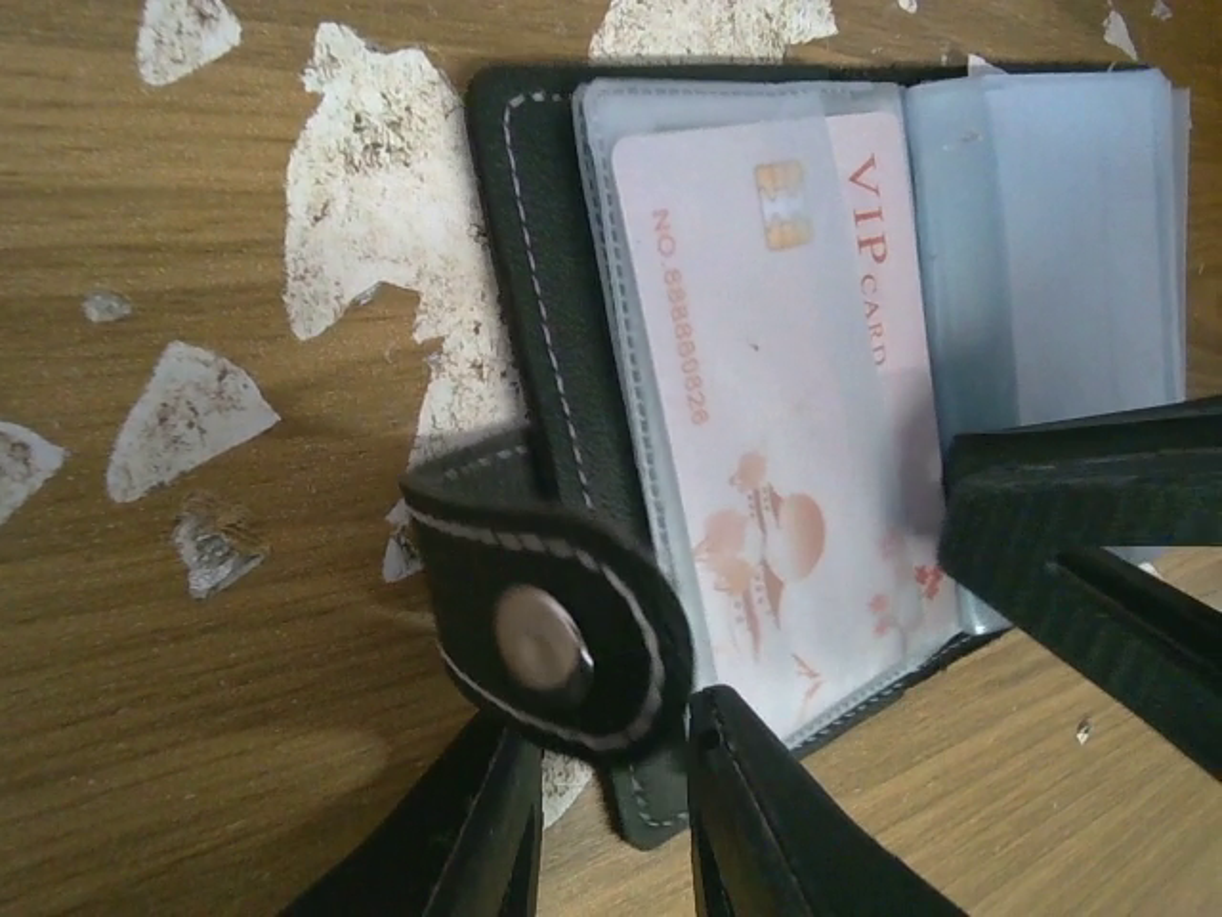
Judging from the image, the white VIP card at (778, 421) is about 0.084 meters long.
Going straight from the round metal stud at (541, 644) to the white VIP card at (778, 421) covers 0.053 meters.
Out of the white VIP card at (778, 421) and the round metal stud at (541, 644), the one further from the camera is the white VIP card.
